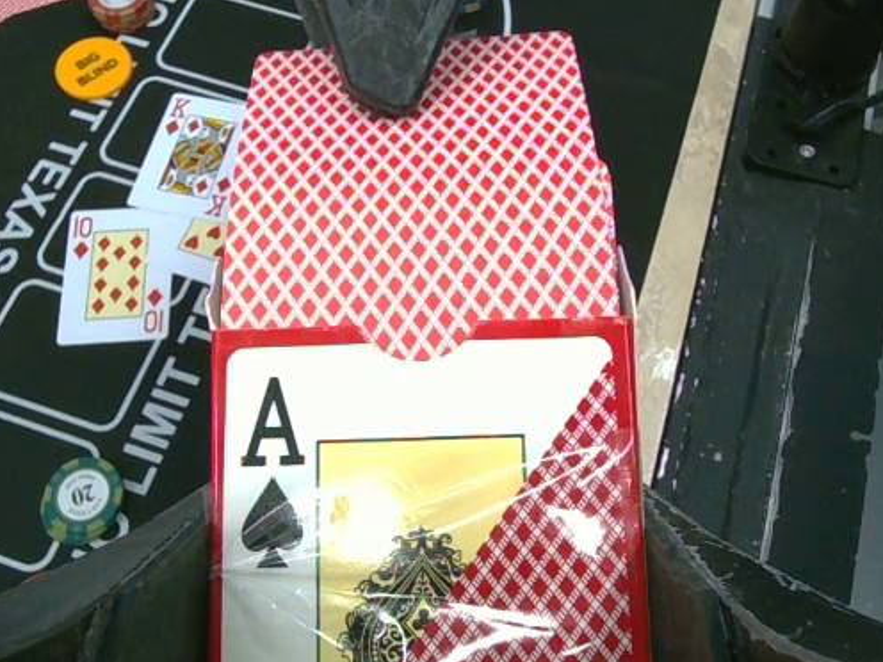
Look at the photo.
Looking at the picture, what's the actual width of the card @ (114, 290) (cm)? A rough figure will do. Spell it out.
Answer:
six centimetres
Before the grasp: does the green chip @ (82, 492) fit within a 2 centimetres grip aperture?
Answer:
no
